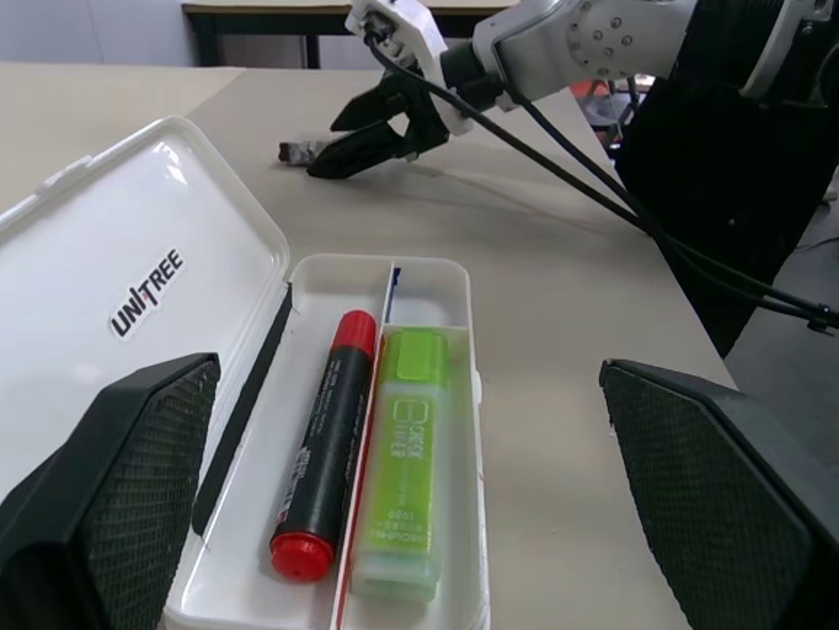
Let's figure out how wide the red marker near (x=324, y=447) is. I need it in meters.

0.017 m

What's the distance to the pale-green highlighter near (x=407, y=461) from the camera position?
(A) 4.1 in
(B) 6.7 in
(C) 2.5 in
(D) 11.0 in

(B)

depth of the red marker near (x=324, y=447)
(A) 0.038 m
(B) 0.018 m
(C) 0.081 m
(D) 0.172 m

(D)

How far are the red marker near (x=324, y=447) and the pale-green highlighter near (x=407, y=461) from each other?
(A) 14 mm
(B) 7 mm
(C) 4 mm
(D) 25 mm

(D)

